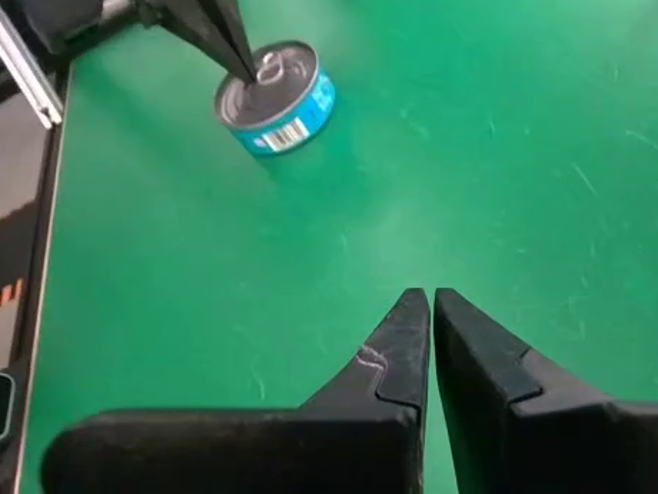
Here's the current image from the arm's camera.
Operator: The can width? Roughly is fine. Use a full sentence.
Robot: The real width of the can is roughly 8 cm.
